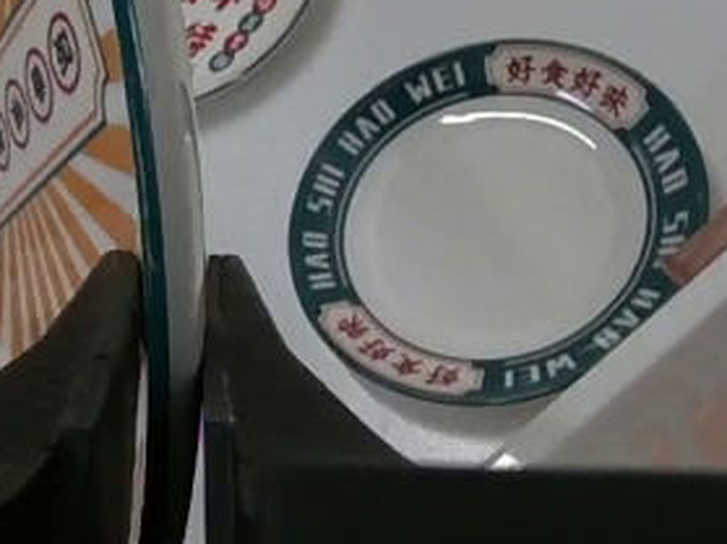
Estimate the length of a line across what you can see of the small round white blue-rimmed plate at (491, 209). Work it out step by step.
Physical span ≈ 19.8 cm
Edges: (336, 354), (648, 82)
Span in pixels = √((648 − 336)² + (354 − 82)²) = 414 px
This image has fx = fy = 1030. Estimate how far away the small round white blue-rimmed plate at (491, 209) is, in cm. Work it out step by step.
Depth = focal length × physical span ÷ span in pixels = 1030 × 19.8 ÷ 414 = 49.3 cm
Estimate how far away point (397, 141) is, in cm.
55.1
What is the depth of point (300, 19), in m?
0.620
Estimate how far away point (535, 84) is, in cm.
52.7
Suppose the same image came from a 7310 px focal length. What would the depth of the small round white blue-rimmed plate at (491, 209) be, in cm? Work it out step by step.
Depth = focal length × physical span ÷ span in pixels = 7310 × 19.8 ÷ 414 = 349.6 cm
